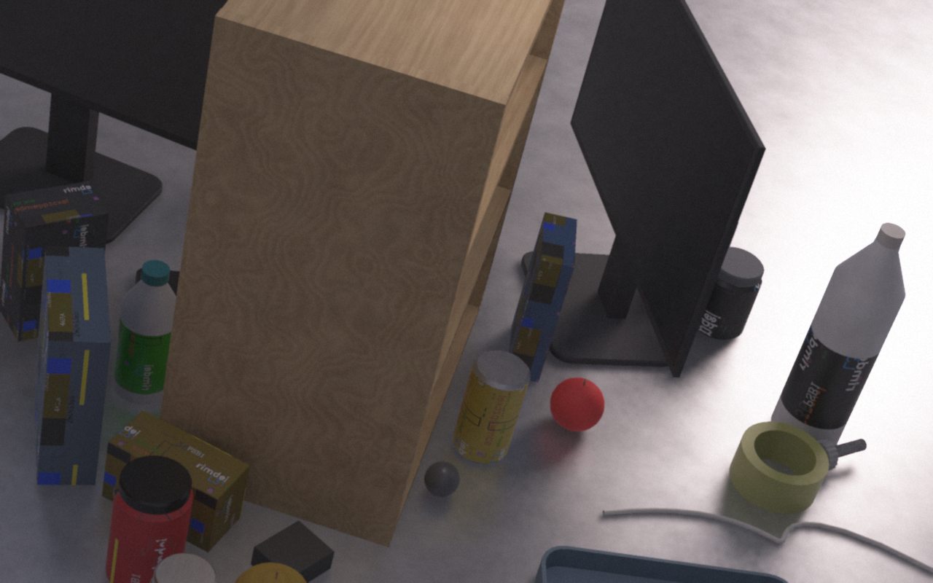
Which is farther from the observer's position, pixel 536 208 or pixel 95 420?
pixel 536 208

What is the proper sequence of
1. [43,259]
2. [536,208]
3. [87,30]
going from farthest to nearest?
[536,208], [87,30], [43,259]

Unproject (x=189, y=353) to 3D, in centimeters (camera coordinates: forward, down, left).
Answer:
(176.1, 6.3, 28.2)

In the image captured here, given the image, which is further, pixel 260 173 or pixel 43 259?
pixel 43 259

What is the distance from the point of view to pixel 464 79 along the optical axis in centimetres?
153.5

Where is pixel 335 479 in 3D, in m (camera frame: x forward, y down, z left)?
(1.815, 0.197, 0.137)

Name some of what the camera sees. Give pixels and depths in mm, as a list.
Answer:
- can (490, 407): 1928 mm

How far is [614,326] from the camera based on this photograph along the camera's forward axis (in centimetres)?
222.4

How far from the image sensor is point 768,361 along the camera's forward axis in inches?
88.63

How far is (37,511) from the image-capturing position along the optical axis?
179.0 cm

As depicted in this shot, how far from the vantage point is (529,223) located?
238.3 centimetres

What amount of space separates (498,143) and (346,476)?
38.1 cm

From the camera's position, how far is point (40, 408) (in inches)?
70.77

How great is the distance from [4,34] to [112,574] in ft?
2.455

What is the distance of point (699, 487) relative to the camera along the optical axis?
2.032 m

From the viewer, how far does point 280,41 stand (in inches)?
60.17

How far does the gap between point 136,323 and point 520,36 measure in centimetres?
55.4

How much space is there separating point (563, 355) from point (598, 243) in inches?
10.78
